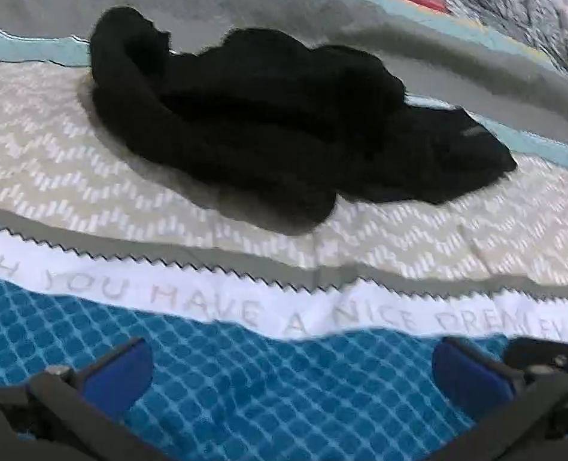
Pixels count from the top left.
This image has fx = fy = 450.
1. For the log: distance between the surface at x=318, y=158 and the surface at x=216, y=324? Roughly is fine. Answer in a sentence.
The segment joining the surface at x=318, y=158 and the surface at x=216, y=324 has a length of 16 centimetres.
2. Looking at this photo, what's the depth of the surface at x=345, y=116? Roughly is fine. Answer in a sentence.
In this image, the depth of the surface at x=345, y=116 is roughly 38 centimetres.
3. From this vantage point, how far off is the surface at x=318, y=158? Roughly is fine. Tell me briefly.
The surface at x=318, y=158 sits 35 centimetres from the camera.
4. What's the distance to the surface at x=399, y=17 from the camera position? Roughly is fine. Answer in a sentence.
Looking through the camera, the surface at x=399, y=17 is about 67 centimetres away.
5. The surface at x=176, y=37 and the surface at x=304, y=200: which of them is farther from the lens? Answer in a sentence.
Comparing how far the surface at x=176, y=37 and the surface at x=304, y=200 are from the camera, the farther is the surface at x=176, y=37.
